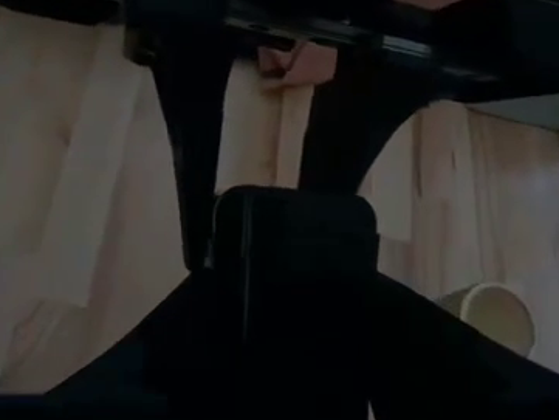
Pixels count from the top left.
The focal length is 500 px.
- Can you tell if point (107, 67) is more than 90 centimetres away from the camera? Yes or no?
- No.
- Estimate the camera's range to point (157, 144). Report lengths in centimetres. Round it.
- Around 44 centimetres.
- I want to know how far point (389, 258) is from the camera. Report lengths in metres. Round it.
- Around 0.46 metres.
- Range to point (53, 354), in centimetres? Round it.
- Around 36 centimetres.
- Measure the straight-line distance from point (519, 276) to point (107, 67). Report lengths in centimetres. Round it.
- Around 44 centimetres.
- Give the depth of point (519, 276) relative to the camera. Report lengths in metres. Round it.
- Around 0.50 metres.
